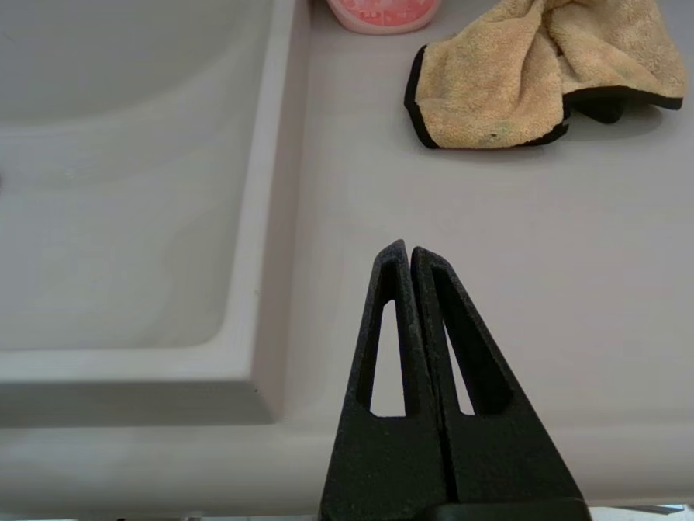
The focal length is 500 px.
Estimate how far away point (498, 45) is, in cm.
32.5
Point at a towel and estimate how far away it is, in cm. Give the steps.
Position in the image: (538, 74)
Edge pixels: (407, 83), (680, 57)
Apparent size = √((680 − 407)² + (83 − 57)²) = 274 px
True size ≈ 18.1 cm
Depth = focal length × true size ÷ apparent size = 500 × 18.1 ÷ 274 = 33.0 cm
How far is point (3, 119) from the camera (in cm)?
43.5
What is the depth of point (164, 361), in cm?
20.2
